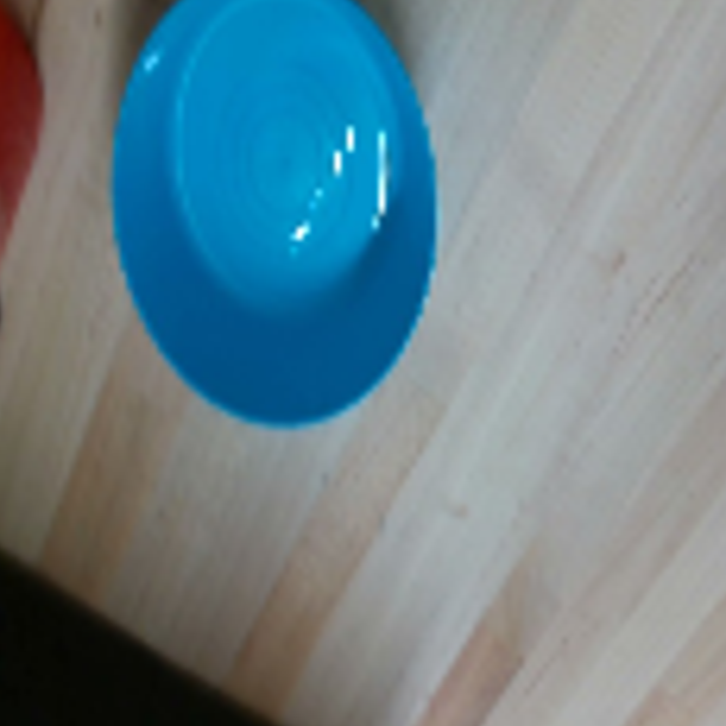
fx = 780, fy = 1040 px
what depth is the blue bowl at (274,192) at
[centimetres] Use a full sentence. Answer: Along the camera's viewing axis, the blue bowl at (274,192) is 34.0cm out.
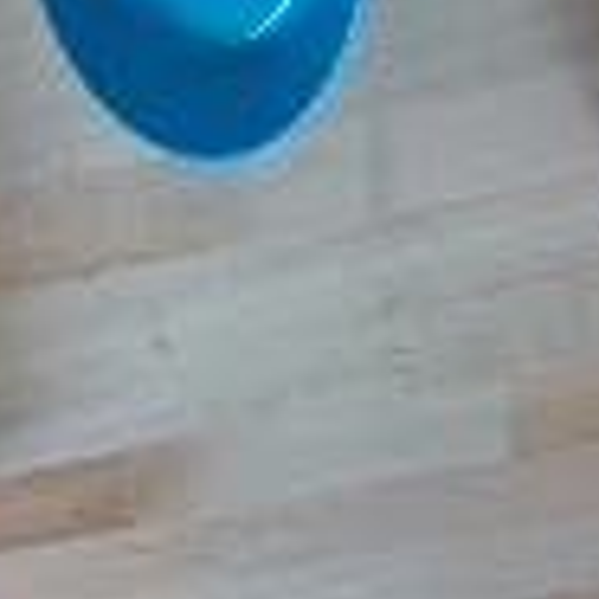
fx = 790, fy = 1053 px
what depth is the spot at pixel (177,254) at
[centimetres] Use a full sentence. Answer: Along the camera's viewing axis, the spot at pixel (177,254) is 36.4cm out.
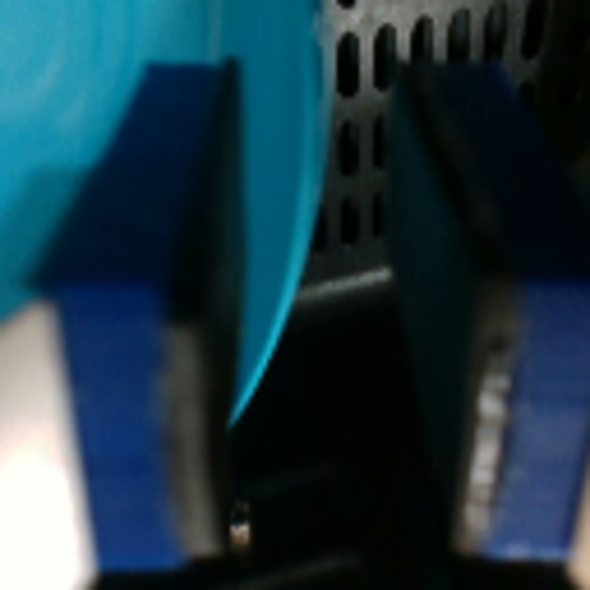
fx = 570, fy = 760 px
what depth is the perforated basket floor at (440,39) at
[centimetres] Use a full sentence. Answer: Along the camera's viewing axis, the perforated basket floor at (440,39) is 26.5cm out.
